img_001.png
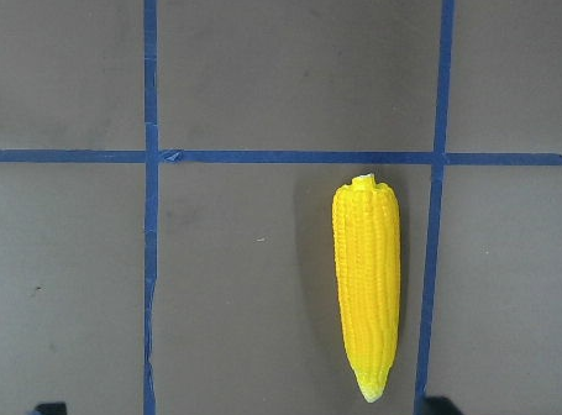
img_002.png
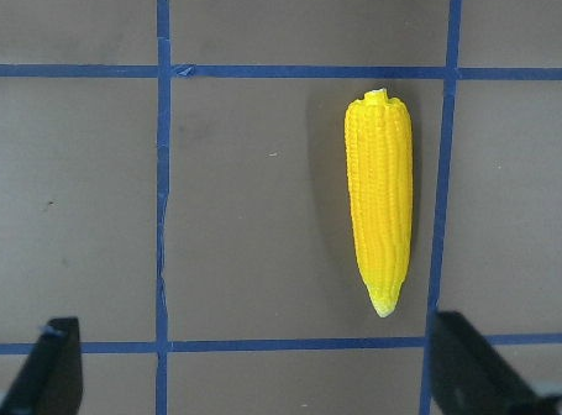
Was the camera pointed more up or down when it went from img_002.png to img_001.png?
up
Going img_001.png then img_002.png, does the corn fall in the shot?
no
